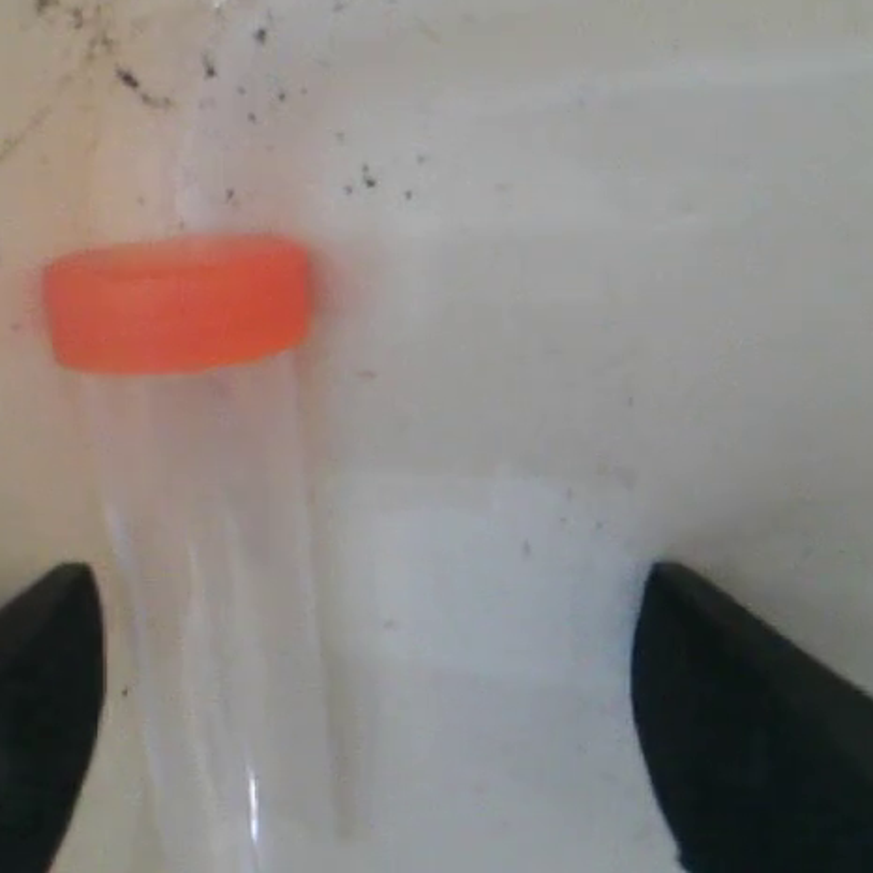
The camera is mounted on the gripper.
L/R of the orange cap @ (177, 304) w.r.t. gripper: Left.
